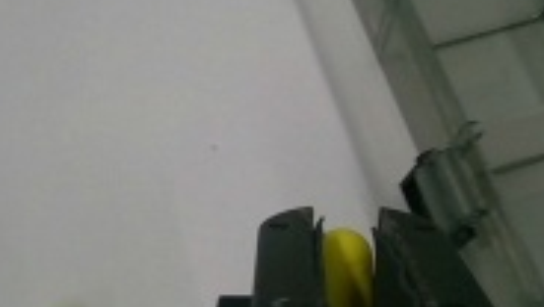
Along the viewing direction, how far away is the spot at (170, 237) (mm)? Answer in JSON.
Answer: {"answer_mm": 195}
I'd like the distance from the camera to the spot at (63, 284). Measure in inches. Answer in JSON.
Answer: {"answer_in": 7.4}
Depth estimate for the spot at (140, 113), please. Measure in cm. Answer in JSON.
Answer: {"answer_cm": 21.1}
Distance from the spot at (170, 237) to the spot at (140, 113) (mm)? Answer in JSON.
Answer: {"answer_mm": 43}
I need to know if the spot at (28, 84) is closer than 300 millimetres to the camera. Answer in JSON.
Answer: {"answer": true}
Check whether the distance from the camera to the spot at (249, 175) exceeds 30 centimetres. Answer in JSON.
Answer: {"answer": false}
